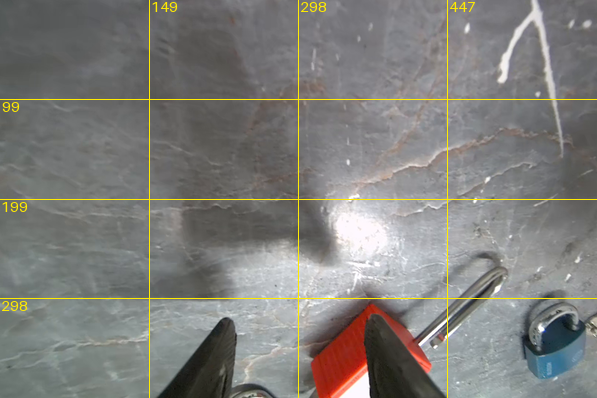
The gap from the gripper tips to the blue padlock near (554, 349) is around 0.187 m.
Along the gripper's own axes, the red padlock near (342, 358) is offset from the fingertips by 0.021 m to the right, 0.036 m down and 0.013 m forward.
